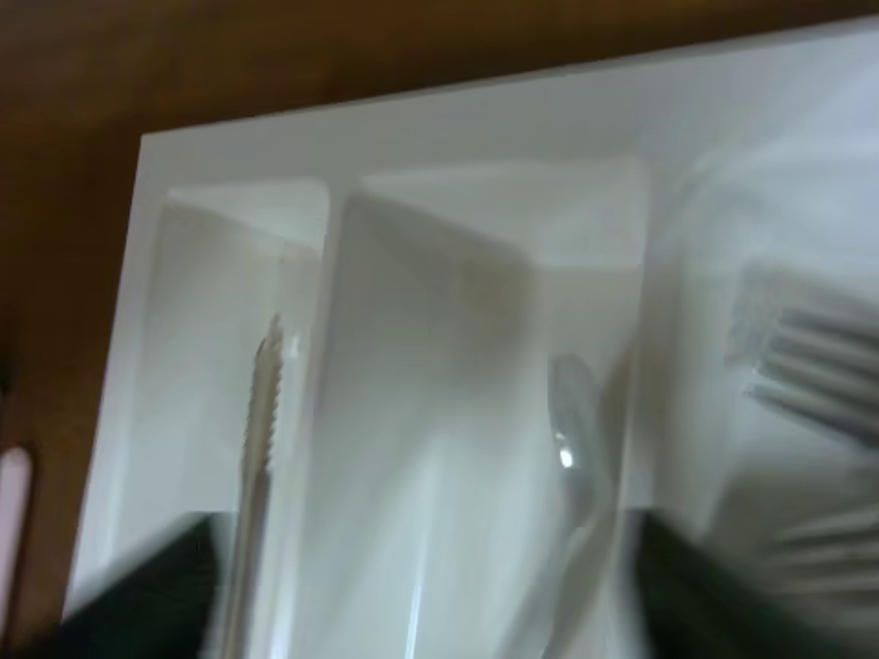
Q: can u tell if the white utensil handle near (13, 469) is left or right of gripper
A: left
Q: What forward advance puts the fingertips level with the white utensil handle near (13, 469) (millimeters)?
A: roughly 175 mm
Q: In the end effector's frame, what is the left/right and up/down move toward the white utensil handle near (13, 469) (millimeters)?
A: 221 mm left and 130 mm down
